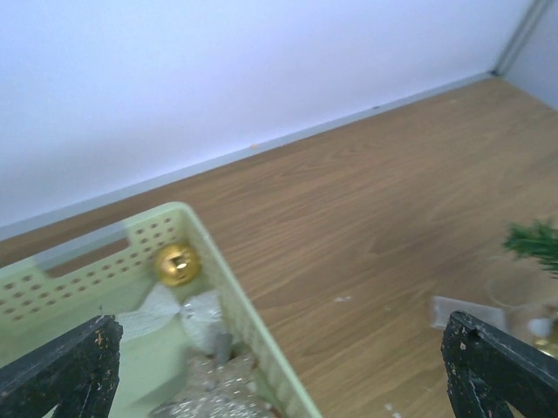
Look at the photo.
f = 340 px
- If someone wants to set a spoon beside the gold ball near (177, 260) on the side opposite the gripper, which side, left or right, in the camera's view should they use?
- left
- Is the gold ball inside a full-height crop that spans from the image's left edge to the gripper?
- yes
